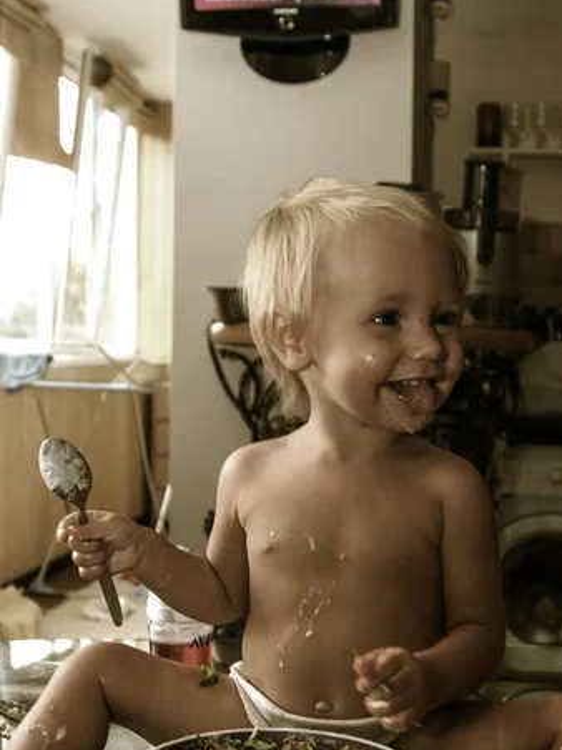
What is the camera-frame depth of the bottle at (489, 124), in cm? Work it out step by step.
Edges: (490, 101), (489, 148)
Physical span across the view ≈ 14.3 cm
Apparent span = √((490 − 489)² + (148 − 101)²) = 47 px
Focal length ≈ 1070 px
Distance from the camera = focal length × physical span / apparent span = 1070 × 14.3 / 47 = 325.6 cm
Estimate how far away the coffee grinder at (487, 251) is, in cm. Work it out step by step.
Edges: (485, 158), (479, 321)
Physical span across the view ≈ 35.6 cm
Apparent span = √((485 − 479)² + (321 − 158)²) = 163 px
Distance from the camera = focal length × physical span / apparent span = 1070 × 35.6 / 163 = 233.7 cm
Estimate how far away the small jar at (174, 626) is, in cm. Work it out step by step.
Edges: (149, 593), (211, 667)
Physical span across the view ≈ 8.6 cm
Apparent span = √((211 − 149)² + (667 − 593)²) = 97 px
Distance from the camera = focal length × physical span / apparent span = 1070 × 8.6 / 97 = 94.9 cm
